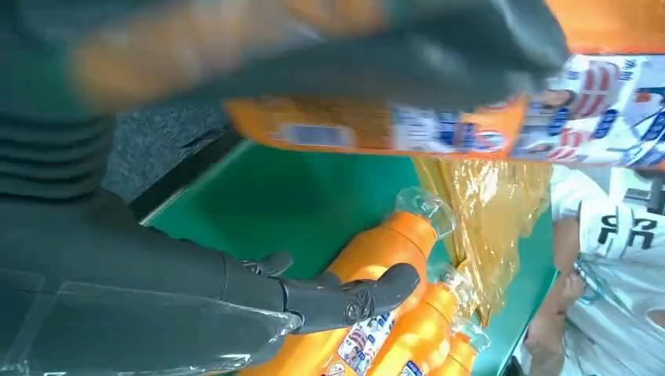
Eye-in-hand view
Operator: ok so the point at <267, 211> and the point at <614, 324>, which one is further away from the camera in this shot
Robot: the point at <614, 324>
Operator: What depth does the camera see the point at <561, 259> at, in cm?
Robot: 85.6cm
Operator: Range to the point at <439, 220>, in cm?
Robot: 31.9cm
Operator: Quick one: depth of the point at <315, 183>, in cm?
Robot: 26.4cm
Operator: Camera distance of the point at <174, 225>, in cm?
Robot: 19.8cm
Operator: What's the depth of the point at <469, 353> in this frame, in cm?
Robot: 43.3cm
